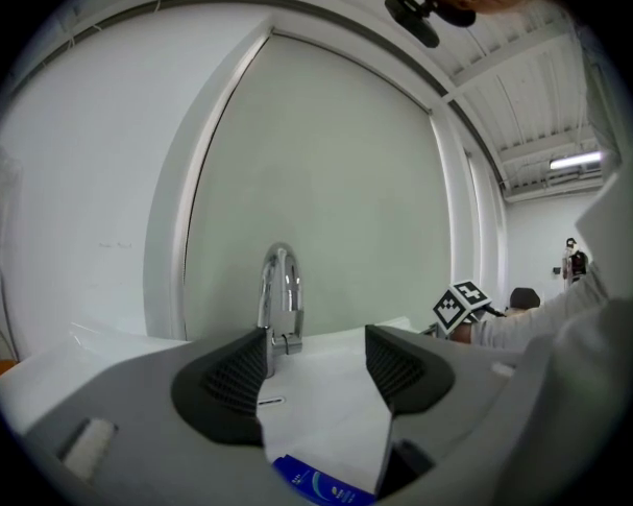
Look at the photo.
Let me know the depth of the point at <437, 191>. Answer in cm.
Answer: 90.8
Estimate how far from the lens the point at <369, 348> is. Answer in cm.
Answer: 8.4
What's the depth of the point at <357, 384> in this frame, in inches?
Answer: 10.8
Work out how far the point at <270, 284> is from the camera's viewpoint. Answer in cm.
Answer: 25.9
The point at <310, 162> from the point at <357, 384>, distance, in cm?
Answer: 68.2
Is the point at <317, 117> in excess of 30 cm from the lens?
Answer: Yes
